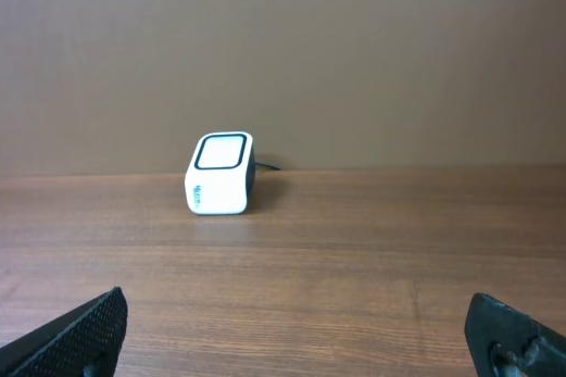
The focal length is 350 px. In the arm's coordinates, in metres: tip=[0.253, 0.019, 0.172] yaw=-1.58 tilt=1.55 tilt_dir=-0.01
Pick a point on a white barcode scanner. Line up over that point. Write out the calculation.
White barcode scanner: pixel (218, 179)
Spot straight below the gripper: below the picture
Error right in the picture ≈ -0.118 m
Error up in the picture ≈ 0.376 m
Picture right, in the arm's axes = (cos(yaw), sin(yaw)) = (cos(-1.58), sin(-1.58)) = (-0.009, -1.000)
Picture up, in the arm's axes = (-sin(yaw), cos(yaw)) = (1.000, -0.009)
Move = error right × picture right + error up × picture up = -0.118 × (-0.009, -1.000) + 0.376 × (1.000, -0.009) = (0.377, 0.115) m
New position = tip + move = (0.253, 0.019) + (0.377, 0.115) = (0.630, 0.134) m
Distance to move = √(0.377² + 0.115²) = 0.394 m
Lined up before moving (within 0.02 m)? 0.394 ≥ 0.02, so no
